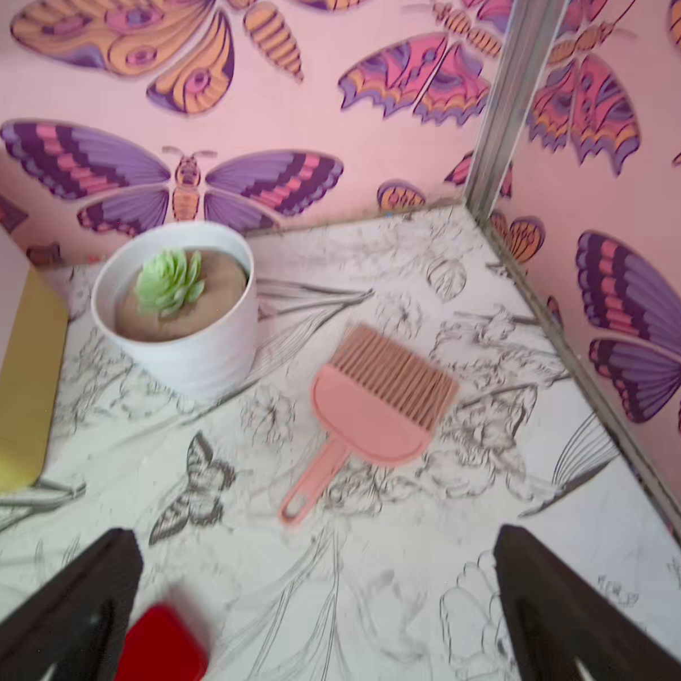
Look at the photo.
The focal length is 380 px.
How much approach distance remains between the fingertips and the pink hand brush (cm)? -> Approximately 23.7 centimetres.
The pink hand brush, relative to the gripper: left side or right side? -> Right.
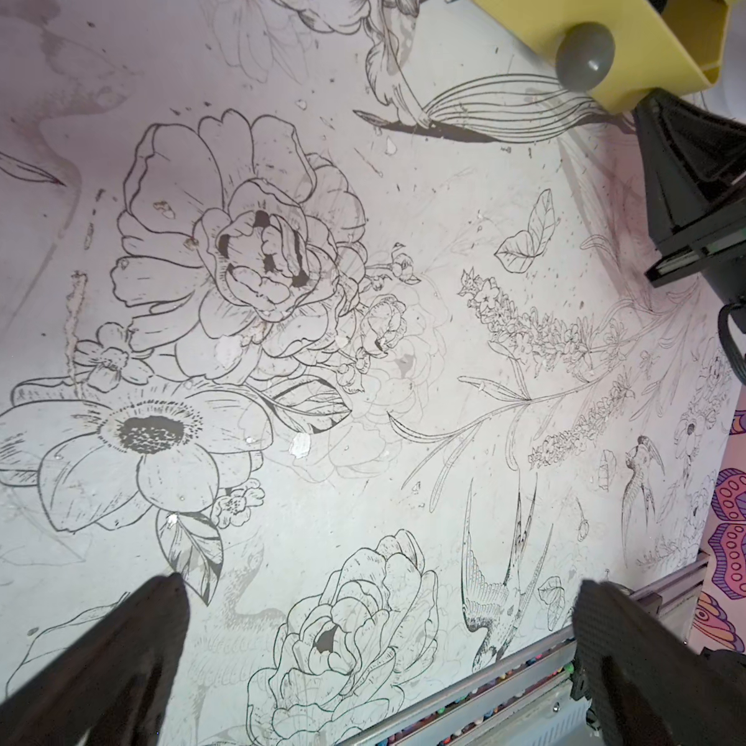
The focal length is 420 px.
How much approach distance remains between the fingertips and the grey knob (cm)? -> Approximately 20.3 centimetres.
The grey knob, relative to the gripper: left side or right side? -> Right.
